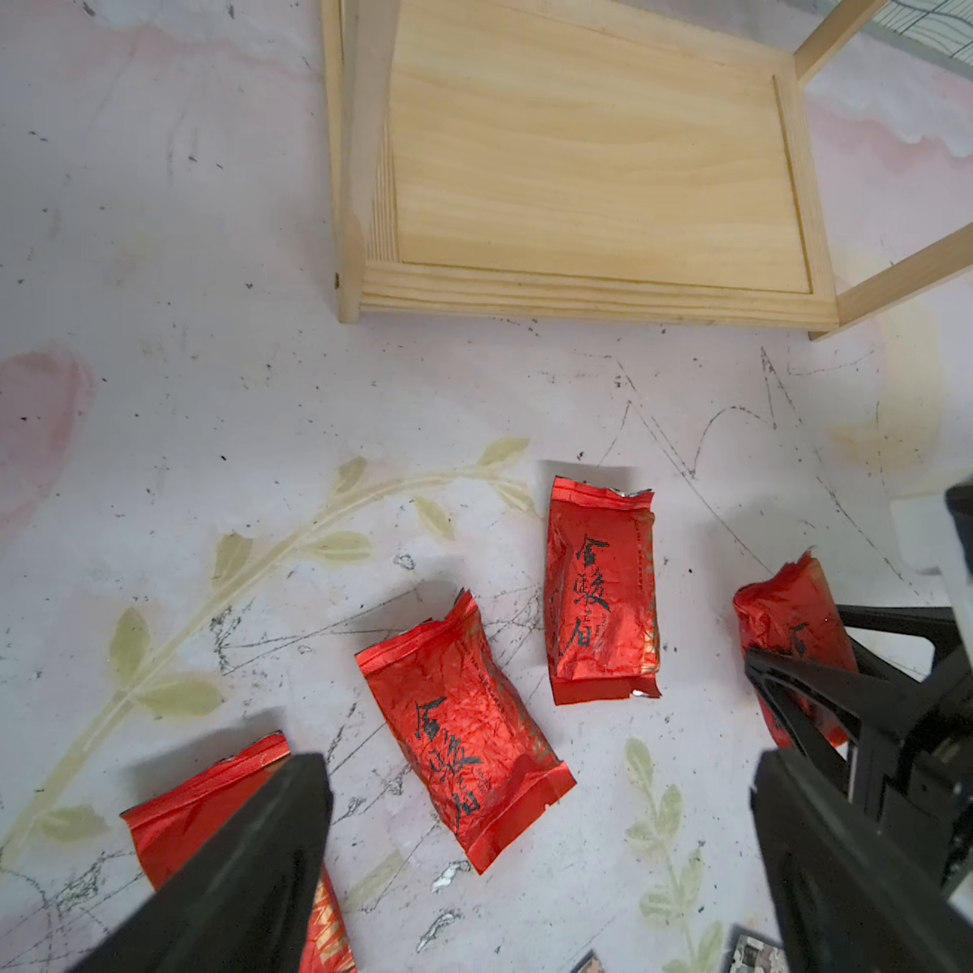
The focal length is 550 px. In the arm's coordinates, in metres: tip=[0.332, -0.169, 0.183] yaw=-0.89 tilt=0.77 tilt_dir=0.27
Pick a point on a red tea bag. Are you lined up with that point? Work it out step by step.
Red tea bag: at (787, 613)
Where the gripper would land, going straight down: (419, 683)
Error right in the image: about 0.174 m
Error up in the image: about 0.025 m
Image right, in the arm's axes = (cos(yaw), sin(yaw)) = (cos(-0.89), sin(-0.89)) = (0.629, -0.777)
Image up, in the arm's axes = (-sin(yaw), cos(yaw)) = (0.777, 0.629)
Move = error right * image right + error up * image up = 0.174 * (0.629, -0.777) + 0.025 * (0.777, 0.629) = (0.129, -0.119) m
Target = tip + move = (0.332, -0.169) + (0.129, -0.119) = (0.461, -0.288) m
Length of the move = sqrt(0.129^2 + (-0.119)^2) = 0.176 m
Lined up (within 0.02 m)? 0.176 >= 0.02, so no
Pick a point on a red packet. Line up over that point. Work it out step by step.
Red packet: at (484, 761)
Where the gripper would land, going straight down: (419, 683)
Error right in the image: about 0.027 m
Error up in the image: about -0.030 m
Image right, in the arm's axes = (cos(yaw), sin(yaw)) = (cos(-0.89), sin(-0.89)) = (0.629, -0.777)
Image up, in the arm's axes = (-sin(yaw), cos(yaw)) = (0.777, 0.629)
Move = error right * image right + error up * image up = 0.027 * (0.629, -0.777) + (-0.030) * (0.777, 0.629) = (-0.006, -0.040) m
Target = tip + move = (0.332, -0.169) + (-0.006, -0.040) = (0.326, -0.209) m
Length of the move = sqrt((-0.006)^2 + (-0.040)^2) = 0.040 m
Lined up before the move (within 0.02 m)? 0.040 >= 0.02, so no
